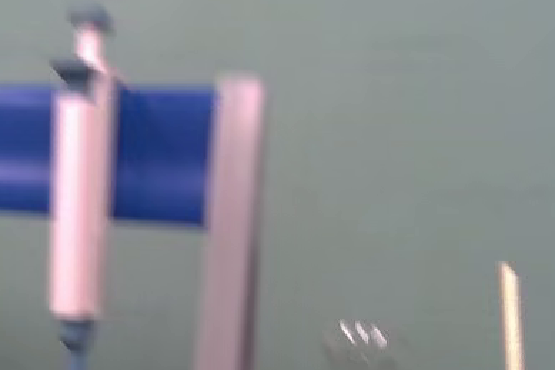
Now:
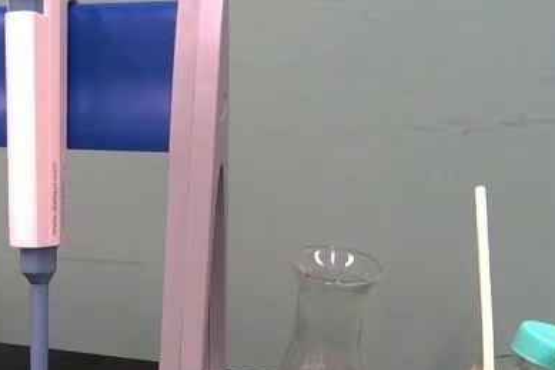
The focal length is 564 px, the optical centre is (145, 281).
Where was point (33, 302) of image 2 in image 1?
[70, 367]
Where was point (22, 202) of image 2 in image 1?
[65, 272]
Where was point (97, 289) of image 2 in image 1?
[123, 340]
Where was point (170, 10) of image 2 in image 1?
[209, 96]
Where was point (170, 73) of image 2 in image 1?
[209, 156]
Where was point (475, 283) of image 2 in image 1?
[504, 351]
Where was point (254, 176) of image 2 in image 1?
[281, 237]
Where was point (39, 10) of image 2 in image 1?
[90, 98]
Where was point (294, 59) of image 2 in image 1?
[323, 127]
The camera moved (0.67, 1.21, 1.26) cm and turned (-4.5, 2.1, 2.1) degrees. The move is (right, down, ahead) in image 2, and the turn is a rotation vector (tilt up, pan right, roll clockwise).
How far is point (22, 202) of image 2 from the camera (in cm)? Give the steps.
Same point in image 1: (65, 272)
Lens distortion: small
Corrected for the turn = (65, 272) rotated by (4.5, -2.1, -2.1) degrees = (42, 231)
Disparity in y = 231 - 202 = 29 px
Pixels from centre = 231 - 281 = -50 px
Depth = (focal length · move down - pixels from centre · move ahead) / disparity = (564 · 1.21 - (-50) · 1.26) / 29 = (682.44 - (-63)) / 29 = 745.44 / 29 = 25.7 cm
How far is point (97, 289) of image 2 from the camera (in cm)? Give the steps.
Same point in image 1: (123, 340)
Lens distortion: small
Corrected for the turn = (123, 340) rotated by (4.5, -2.1, -2.1) degrees = (104, 297)
Disparity in y = 297 - 289 = 8 px, too small to triangulate
Depth by eye ≈ 76.7 cm
